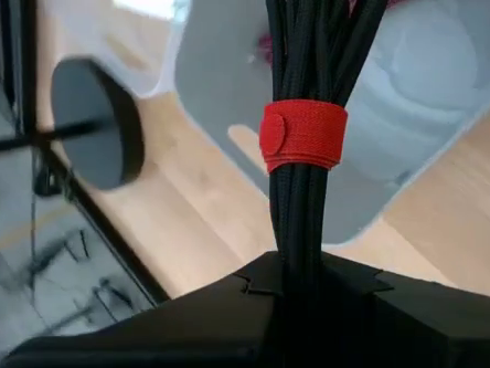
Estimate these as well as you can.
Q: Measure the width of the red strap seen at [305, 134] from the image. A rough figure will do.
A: roughly 2 cm
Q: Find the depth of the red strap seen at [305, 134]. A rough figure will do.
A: roughly 9 cm
